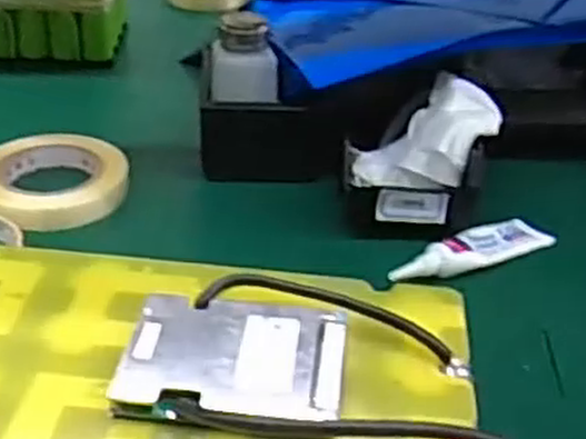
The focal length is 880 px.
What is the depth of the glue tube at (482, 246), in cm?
64.7
